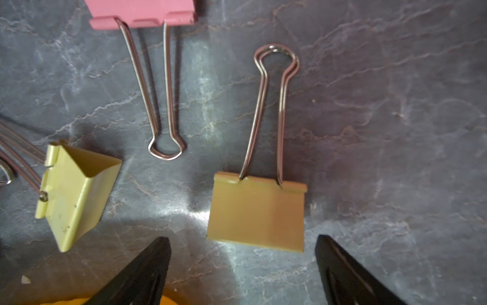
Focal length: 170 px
Operator: Would it be wrong to say the pink binder clip near (115, 14) is in the right half of the picture?
Robot: yes
Operator: To tow the pink binder clip near (115, 14) toward the nearer side edge of the picture, do you pull it right?
Robot: no
